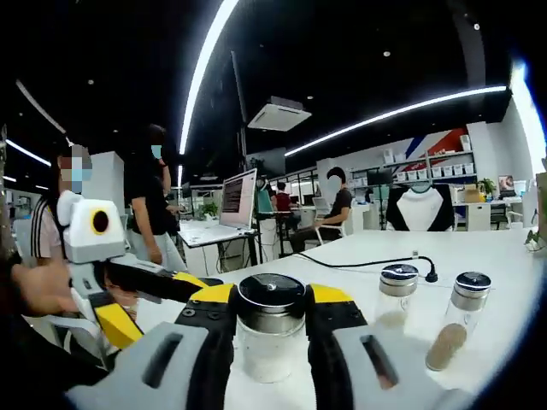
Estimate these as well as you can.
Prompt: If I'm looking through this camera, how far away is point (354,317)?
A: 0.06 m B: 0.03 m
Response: A: 0.06 m

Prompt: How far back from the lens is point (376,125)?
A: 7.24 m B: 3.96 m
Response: B: 3.96 m

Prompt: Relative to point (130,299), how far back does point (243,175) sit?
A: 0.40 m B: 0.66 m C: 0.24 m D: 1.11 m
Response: B: 0.66 m

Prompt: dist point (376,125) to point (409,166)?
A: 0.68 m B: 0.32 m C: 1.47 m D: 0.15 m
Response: C: 1.47 m

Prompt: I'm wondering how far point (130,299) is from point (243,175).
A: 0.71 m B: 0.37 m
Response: A: 0.71 m

